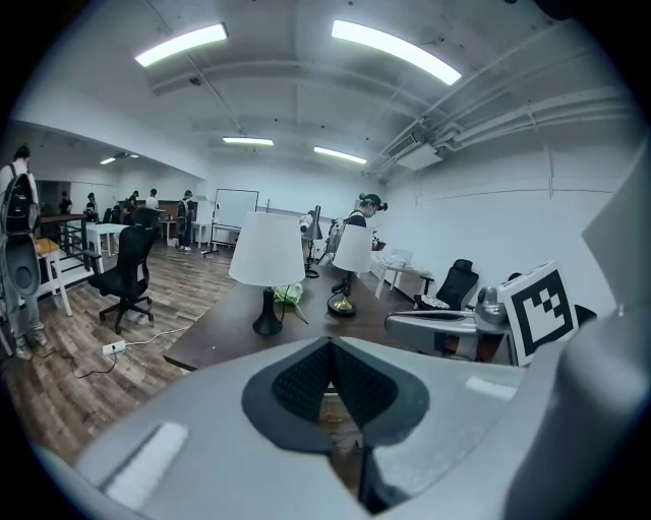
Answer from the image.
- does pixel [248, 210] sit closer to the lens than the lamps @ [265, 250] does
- No.
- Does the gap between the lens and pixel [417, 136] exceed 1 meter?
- Yes.
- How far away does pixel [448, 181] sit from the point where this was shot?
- The range from the camera to pixel [448, 181] is 2.08 meters.
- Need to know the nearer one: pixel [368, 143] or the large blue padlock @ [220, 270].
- I can't see the large blue padlock here.
